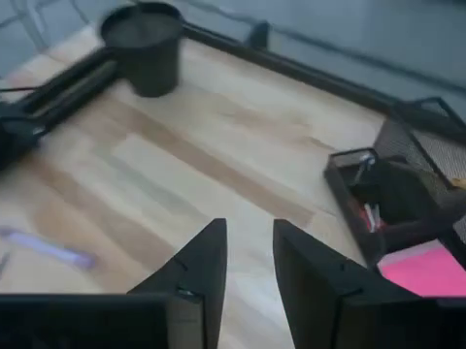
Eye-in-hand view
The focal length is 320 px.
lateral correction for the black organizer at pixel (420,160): Right.
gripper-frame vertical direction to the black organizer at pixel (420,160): Down.
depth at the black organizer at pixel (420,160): 29.2 centimetres.
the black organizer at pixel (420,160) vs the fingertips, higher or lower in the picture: Higher.
